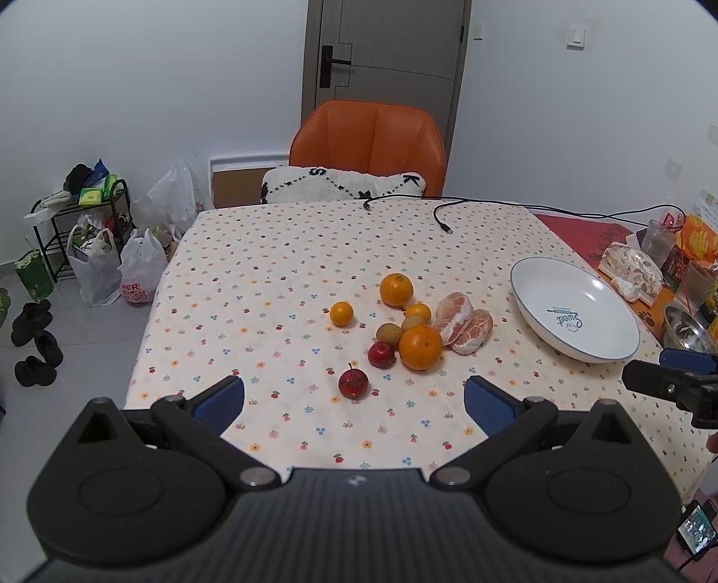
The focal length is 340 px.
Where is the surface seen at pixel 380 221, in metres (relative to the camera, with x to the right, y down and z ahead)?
(0.042, -0.136, 0.569)

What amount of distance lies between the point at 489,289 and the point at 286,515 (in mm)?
435

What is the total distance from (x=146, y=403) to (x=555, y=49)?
160.6cm

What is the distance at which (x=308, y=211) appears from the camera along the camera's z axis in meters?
0.576

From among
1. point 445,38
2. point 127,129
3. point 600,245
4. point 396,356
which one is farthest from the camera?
point 445,38

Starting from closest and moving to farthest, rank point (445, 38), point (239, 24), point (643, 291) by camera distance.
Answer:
point (643, 291) → point (239, 24) → point (445, 38)

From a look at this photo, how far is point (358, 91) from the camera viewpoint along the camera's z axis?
1.518 meters

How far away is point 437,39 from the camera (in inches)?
54.44

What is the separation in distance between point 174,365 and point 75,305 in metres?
1.744

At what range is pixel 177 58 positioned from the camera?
115.4cm

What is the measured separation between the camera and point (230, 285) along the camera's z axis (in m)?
0.395

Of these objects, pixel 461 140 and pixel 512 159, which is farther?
pixel 461 140

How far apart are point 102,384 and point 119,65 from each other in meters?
1.554

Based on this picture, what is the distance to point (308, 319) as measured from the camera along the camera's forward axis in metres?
0.359

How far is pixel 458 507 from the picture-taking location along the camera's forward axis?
50 millimetres

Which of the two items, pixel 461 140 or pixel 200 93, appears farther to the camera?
pixel 461 140

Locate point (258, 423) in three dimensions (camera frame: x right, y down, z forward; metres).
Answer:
(-0.081, 0.102, 0.255)

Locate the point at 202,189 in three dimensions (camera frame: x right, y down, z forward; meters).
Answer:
(-0.787, -0.560, 1.508)

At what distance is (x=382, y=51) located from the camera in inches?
54.74

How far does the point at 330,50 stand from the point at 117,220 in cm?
140.1

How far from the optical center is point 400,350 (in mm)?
308

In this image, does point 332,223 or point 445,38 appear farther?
point 445,38

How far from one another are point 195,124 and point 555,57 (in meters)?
1.715
